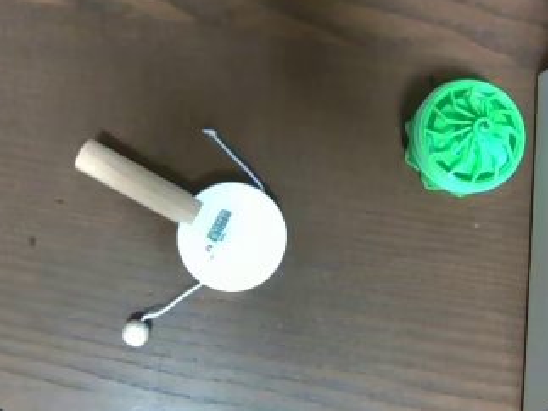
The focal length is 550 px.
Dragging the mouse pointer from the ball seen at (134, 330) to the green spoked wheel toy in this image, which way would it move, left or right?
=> right
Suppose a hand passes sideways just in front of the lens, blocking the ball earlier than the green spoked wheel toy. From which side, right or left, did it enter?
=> left
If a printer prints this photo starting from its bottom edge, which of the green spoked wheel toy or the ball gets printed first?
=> the ball
